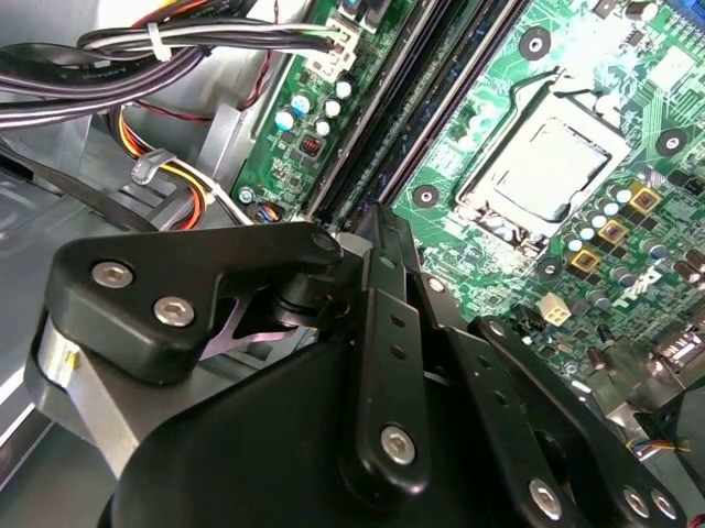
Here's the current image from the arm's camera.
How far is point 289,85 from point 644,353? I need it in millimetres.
232 millimetres

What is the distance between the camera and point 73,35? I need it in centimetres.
20 centimetres

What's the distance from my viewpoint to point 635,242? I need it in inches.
8 inches

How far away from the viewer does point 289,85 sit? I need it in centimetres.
18 centimetres

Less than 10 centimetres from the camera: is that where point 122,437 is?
Yes

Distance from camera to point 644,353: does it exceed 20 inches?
No

